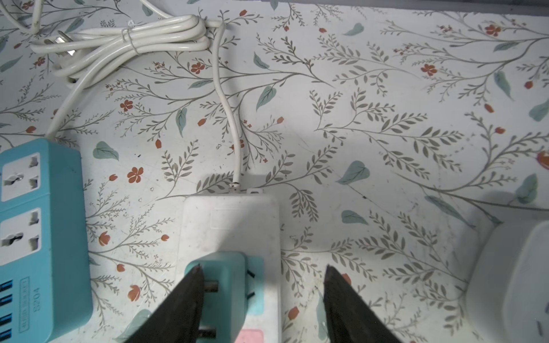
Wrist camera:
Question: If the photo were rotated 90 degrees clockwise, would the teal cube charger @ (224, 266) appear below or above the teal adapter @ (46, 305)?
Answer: below

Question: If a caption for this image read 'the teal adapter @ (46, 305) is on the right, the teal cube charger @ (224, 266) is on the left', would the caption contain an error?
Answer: yes

